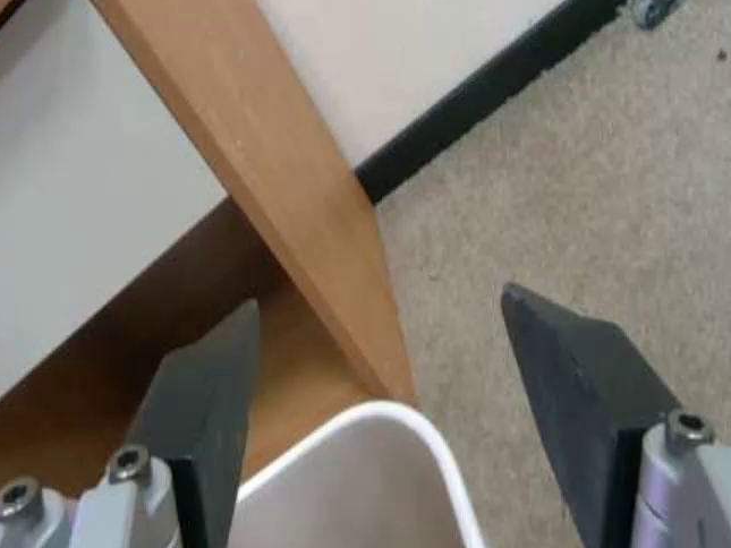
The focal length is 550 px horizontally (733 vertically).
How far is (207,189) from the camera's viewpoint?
0.411 meters

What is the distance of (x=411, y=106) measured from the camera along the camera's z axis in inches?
31.51

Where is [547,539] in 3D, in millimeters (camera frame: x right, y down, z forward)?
(152, 167, 465)

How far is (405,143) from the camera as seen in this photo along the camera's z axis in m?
0.817

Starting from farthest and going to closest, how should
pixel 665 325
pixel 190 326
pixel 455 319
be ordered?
pixel 190 326
pixel 455 319
pixel 665 325

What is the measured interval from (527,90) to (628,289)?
313 mm

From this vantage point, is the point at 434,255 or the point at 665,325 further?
the point at 434,255

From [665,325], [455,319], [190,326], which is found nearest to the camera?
[665,325]

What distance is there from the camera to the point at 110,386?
768 millimetres

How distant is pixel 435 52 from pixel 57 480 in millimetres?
632

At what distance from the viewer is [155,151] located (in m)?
0.387

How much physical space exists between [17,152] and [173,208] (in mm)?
107

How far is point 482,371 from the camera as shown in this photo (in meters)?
0.586

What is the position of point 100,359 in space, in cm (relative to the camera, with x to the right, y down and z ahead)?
(-38.3, 9.2, 77.1)

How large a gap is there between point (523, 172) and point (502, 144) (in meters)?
0.061

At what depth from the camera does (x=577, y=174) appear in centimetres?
65.3

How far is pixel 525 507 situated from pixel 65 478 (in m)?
0.517

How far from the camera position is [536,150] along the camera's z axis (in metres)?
0.709

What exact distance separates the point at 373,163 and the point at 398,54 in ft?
0.410

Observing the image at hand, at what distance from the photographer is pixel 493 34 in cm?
77.1

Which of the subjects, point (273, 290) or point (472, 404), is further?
point (273, 290)

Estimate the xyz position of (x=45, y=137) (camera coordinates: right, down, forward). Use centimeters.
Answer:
(-21.7, -7.0, 36.1)
